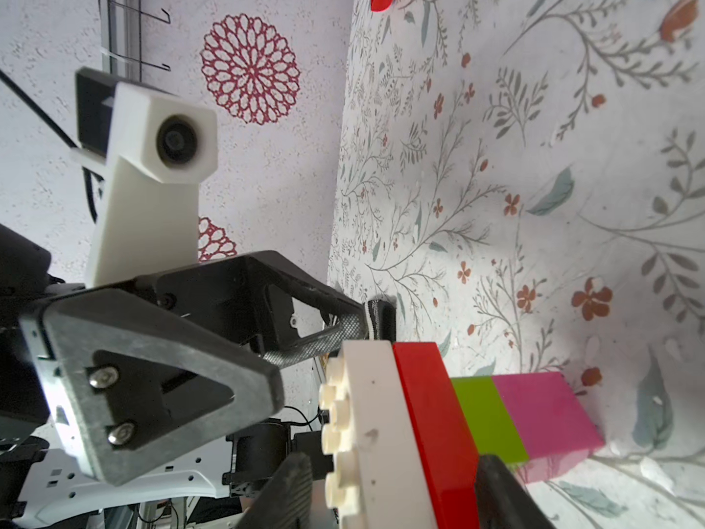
Quick one: is the red oblong plastic brick leftward of the tool tip? (Y/N) -> N
How far forward of the tool tip is the red oblong plastic brick, along the tool axis? (in centimetres) Reply in plain English. -> It's 1.2 cm.
